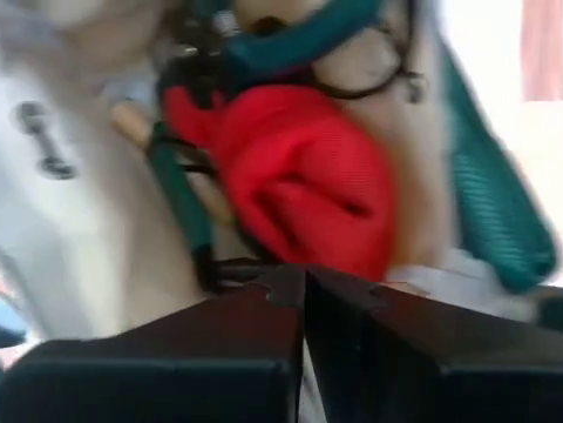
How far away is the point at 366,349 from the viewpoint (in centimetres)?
6.3

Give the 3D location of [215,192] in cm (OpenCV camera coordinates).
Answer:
(-3.8, -1.1, 21.8)

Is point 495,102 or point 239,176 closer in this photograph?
point 239,176

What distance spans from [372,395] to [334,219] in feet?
0.434

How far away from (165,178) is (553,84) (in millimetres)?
237

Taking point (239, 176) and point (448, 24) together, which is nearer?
point (239, 176)

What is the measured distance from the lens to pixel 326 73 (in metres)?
0.213

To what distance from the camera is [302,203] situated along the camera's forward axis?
18.7cm

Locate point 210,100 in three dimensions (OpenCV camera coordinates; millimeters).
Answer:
(-40, -62, 214)

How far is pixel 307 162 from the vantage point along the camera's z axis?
0.190 meters

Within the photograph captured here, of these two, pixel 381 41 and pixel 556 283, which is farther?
pixel 556 283

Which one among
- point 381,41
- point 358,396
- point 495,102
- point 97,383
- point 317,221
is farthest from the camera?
point 495,102

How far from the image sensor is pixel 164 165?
0.220 m

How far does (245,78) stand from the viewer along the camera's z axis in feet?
0.666

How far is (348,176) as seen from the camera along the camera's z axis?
7.42 inches

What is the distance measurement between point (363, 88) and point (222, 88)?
0.256 feet

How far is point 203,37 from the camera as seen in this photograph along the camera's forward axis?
0.211 metres

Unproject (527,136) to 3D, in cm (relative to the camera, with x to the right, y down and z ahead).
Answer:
(14.9, -4.5, 23.5)

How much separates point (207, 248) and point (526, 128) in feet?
0.669

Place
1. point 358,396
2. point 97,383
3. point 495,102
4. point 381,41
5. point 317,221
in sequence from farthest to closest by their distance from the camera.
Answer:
1. point 495,102
2. point 381,41
3. point 317,221
4. point 358,396
5. point 97,383

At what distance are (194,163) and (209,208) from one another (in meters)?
0.027

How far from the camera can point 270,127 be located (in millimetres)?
190

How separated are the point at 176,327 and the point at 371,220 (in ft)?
0.520
